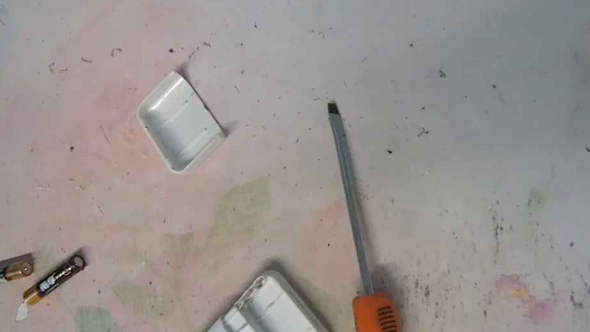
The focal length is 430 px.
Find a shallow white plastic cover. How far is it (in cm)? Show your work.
Pixel: (181, 125)
Opposite edges: (152, 141), (204, 104)
Apparent size = sqrt((204 - 152)**2 + (141 - 104)**2) = 64 px
Real size ~ 4.0 cm
Depth = focal length * real size / apparent size = 430 * 4.0 / 64 = 26.9 cm
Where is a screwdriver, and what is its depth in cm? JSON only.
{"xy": [378, 325], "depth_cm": 20.8}
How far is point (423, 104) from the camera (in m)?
0.240
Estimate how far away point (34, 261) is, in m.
0.295
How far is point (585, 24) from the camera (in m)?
0.225
